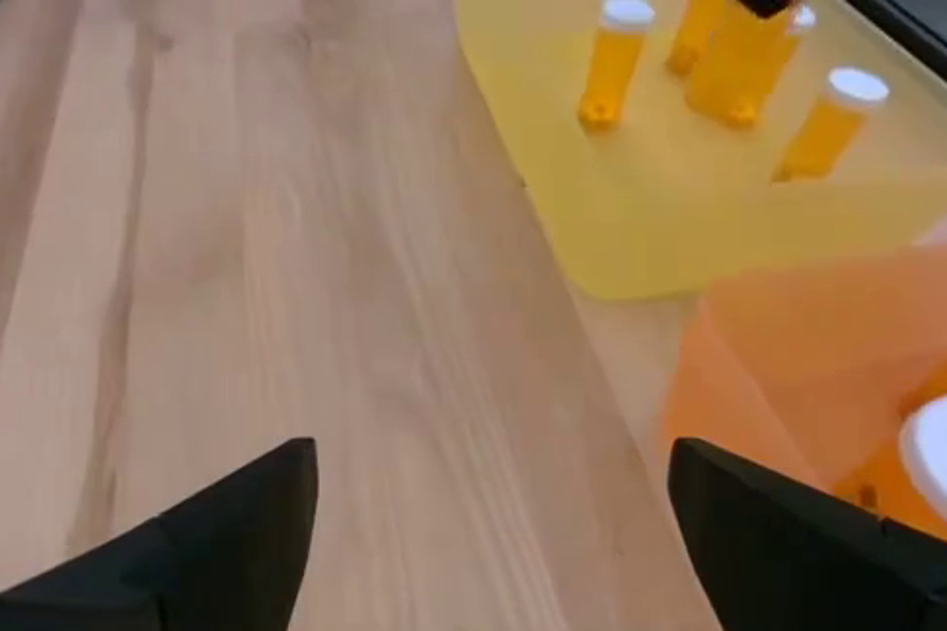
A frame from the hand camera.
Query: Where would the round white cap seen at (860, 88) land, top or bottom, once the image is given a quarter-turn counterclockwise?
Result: top
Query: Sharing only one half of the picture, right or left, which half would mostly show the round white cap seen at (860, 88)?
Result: right
